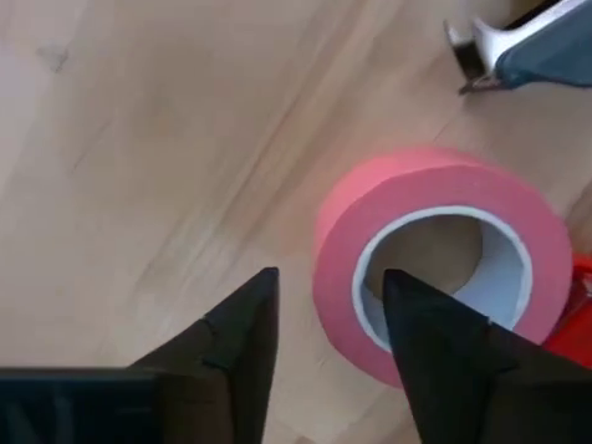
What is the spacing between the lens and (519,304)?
0.096 m

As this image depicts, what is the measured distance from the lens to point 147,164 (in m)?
0.111

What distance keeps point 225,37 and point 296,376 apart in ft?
0.340

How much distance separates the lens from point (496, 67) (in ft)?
0.264

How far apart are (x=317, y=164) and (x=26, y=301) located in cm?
10.1

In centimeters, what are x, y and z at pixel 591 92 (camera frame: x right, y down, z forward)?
(7.5, -3.3, 10.2)

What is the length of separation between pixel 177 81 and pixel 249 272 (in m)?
0.057

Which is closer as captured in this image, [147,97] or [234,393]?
[234,393]

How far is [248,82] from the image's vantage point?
0.339 ft

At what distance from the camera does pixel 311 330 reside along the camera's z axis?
0.416ft

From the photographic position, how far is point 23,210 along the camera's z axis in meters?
0.116

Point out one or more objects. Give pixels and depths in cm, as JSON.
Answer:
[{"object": "pink-red tape roll", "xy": [443, 197], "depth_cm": 8.6}, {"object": "grey stapler remover", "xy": [542, 41], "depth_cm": 7.6}]

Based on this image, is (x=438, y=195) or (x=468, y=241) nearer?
(x=438, y=195)

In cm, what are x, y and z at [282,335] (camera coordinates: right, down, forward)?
(-0.4, 3.6, 12.8)

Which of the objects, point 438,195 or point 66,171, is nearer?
point 438,195

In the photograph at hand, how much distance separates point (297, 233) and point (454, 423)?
63mm

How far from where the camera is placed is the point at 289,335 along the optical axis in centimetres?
12.8

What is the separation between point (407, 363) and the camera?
0.089 metres
